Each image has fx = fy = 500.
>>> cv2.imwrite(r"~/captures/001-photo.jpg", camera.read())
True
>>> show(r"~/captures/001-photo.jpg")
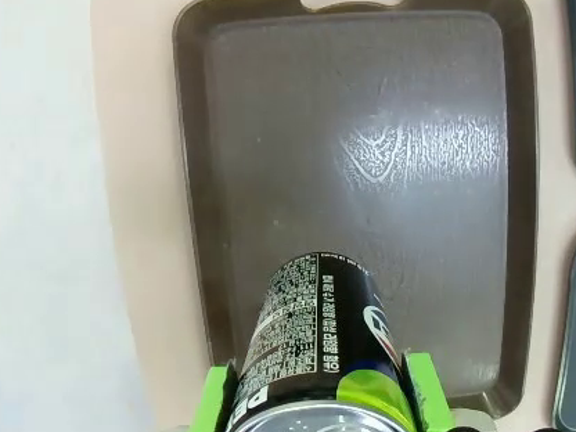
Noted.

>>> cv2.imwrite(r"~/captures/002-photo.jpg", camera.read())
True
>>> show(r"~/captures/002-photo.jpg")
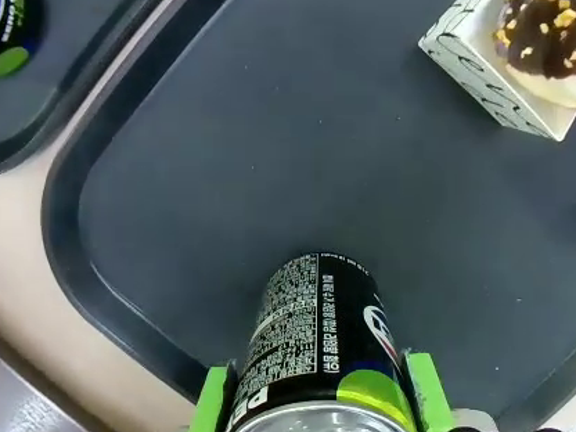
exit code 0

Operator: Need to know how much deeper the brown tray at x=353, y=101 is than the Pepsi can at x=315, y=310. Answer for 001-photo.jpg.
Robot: 24.8 cm
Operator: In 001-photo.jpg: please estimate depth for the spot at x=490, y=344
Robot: 43.1 cm
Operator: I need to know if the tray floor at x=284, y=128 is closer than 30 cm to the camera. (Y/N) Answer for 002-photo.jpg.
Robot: Y
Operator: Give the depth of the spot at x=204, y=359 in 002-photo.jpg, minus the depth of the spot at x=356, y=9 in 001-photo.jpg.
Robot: -14.4 cm
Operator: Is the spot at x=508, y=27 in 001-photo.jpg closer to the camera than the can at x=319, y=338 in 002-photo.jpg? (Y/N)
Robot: N
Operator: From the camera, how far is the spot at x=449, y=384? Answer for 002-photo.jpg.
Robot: 23.5 cm
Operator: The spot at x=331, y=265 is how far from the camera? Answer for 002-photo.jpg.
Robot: 18.2 cm
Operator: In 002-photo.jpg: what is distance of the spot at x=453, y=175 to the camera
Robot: 20.8 cm
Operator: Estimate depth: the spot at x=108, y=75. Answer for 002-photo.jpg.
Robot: 20.0 cm
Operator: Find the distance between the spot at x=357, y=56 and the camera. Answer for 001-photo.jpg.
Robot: 38.5 cm
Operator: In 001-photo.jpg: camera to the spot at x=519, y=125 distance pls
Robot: 38.0 cm
